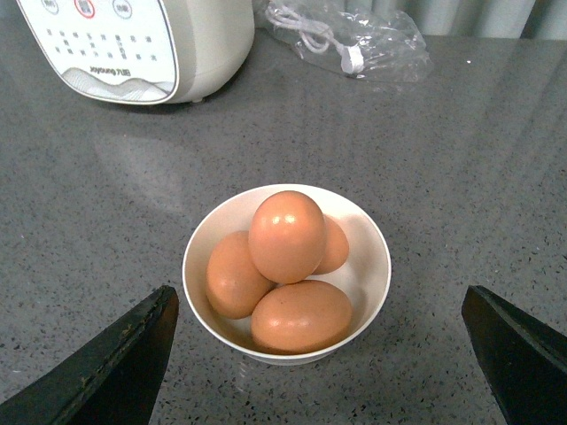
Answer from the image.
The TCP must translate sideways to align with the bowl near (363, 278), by 4.1 centimeters right.
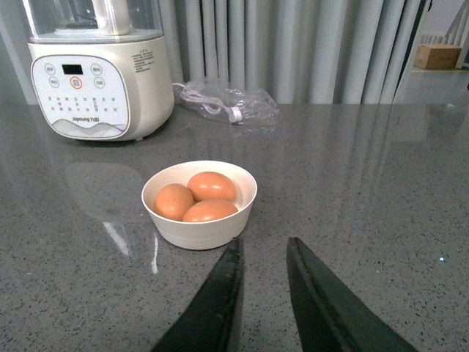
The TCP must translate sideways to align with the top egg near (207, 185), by 3.8 centimeters left.
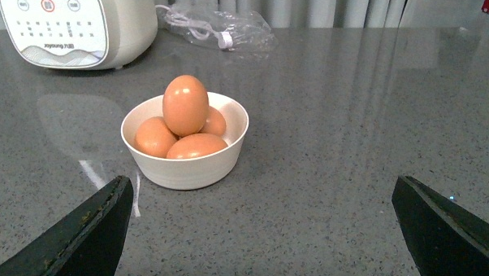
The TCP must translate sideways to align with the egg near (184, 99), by 4.7 centimeters left.
